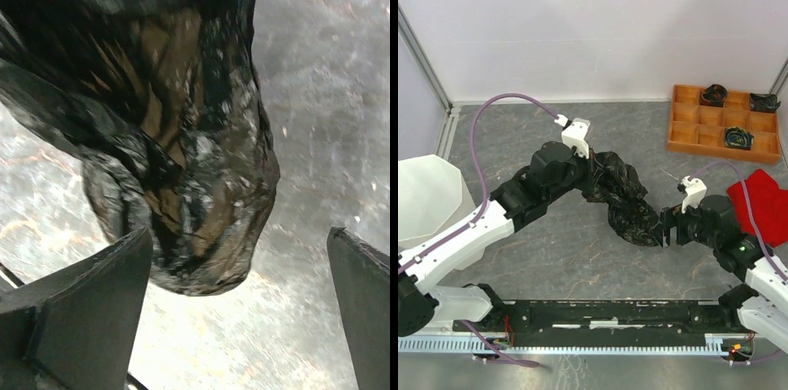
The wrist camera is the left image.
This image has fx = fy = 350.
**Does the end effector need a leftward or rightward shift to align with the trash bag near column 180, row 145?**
My answer: left.

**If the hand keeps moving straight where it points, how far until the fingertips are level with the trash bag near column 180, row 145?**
Estimated 2.0 centimeters.

